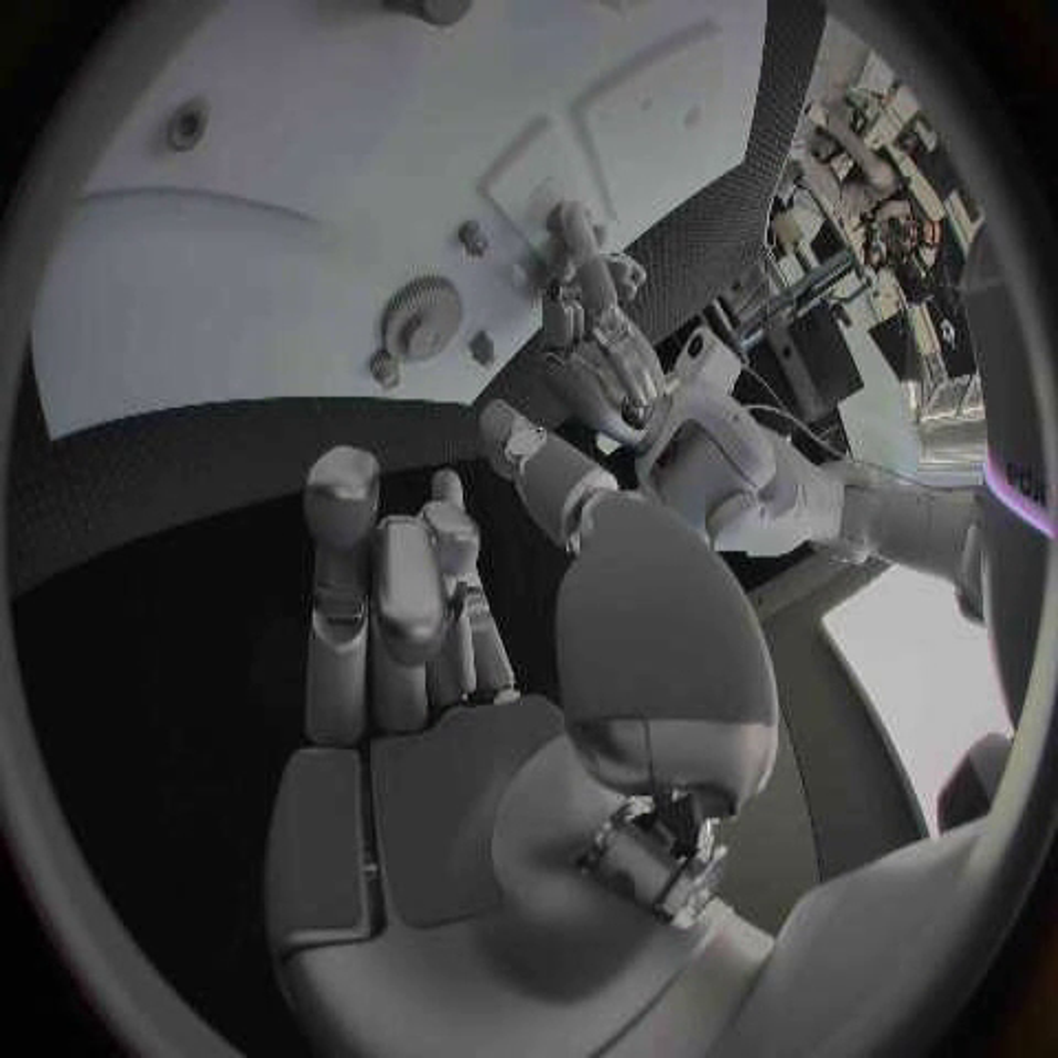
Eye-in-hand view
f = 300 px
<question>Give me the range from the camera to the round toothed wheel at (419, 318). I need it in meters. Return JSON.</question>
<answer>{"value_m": 0.171}</answer>
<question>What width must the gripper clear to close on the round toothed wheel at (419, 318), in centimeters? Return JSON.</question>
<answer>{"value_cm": 5.8}</answer>
